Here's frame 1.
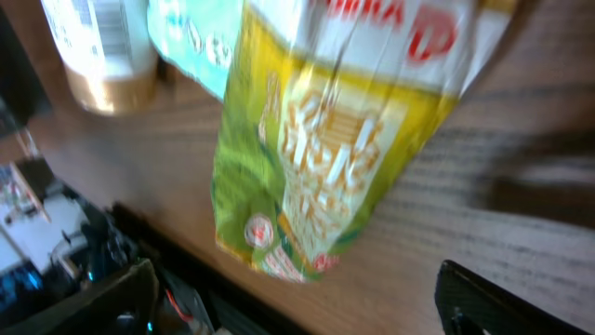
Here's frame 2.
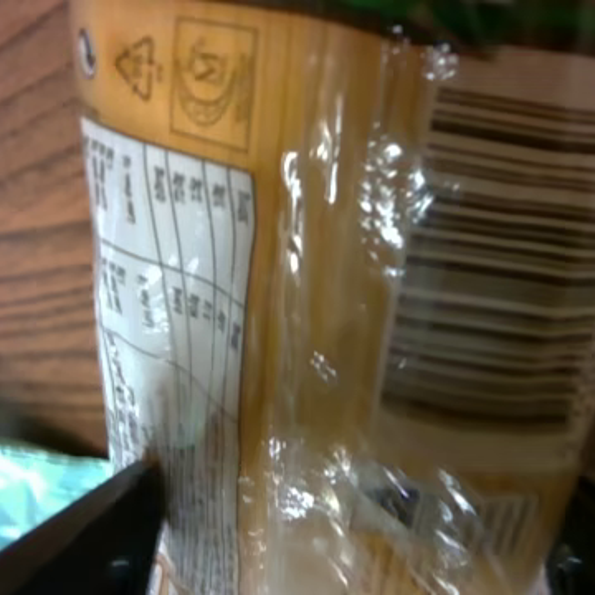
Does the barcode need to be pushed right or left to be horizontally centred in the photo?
left
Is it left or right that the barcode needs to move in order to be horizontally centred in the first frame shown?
right
